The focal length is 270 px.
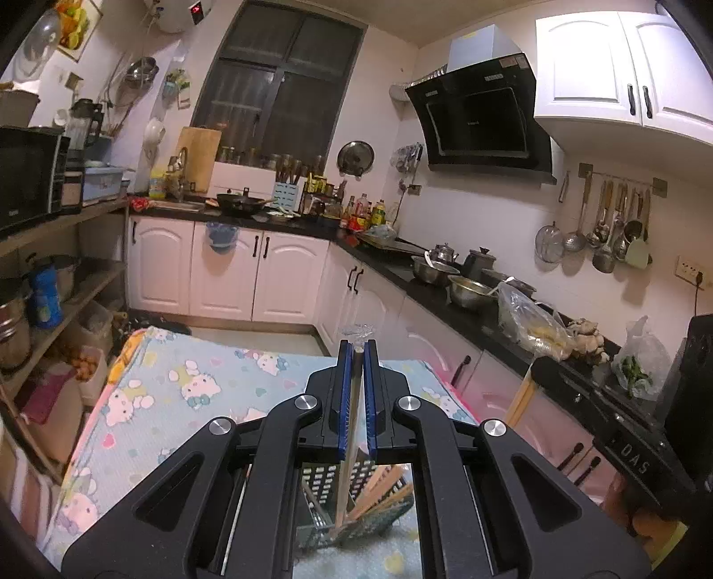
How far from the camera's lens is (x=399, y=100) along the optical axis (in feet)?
6.459

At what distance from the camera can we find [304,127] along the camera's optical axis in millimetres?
1912

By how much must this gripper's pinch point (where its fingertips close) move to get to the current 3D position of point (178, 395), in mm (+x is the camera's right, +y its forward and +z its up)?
(-327, 268, -169)

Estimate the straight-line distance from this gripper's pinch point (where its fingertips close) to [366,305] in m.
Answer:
1.089

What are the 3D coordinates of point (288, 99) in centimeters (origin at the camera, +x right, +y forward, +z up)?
(-54.1, 179.8, 148.9)

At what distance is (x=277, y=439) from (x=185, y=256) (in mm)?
1592

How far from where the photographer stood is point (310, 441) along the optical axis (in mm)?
64

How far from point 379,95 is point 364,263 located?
165.0 centimetres

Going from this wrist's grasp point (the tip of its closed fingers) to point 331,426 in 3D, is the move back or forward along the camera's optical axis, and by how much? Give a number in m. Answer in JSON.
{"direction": "back", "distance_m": 0.061}

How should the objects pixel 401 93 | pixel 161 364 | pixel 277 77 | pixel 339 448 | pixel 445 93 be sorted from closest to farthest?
pixel 339 448, pixel 161 364, pixel 445 93, pixel 277 77, pixel 401 93

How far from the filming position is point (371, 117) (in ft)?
6.517

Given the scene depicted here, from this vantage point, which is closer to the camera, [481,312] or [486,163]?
[481,312]

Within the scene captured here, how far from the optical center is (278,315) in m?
1.717

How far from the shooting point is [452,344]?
2.422 feet

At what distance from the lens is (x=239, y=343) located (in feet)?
5.011

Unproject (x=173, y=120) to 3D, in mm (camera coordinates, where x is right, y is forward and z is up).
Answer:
(-1321, 1392, 1185)

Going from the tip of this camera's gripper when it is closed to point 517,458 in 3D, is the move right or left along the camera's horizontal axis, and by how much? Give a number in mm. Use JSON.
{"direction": "right", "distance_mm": 41}

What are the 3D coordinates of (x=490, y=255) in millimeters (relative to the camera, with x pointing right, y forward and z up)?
(634, 1179, 134)

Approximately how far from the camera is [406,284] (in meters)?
0.950

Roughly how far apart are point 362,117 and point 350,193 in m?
0.663

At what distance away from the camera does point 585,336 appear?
0.552m

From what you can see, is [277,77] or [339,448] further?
[277,77]

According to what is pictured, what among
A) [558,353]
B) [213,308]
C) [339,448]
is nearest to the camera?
[339,448]

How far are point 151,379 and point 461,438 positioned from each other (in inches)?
21.99

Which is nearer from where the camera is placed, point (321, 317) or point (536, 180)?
point (536, 180)

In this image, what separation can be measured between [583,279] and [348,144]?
72.88 inches

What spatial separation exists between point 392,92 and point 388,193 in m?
0.928
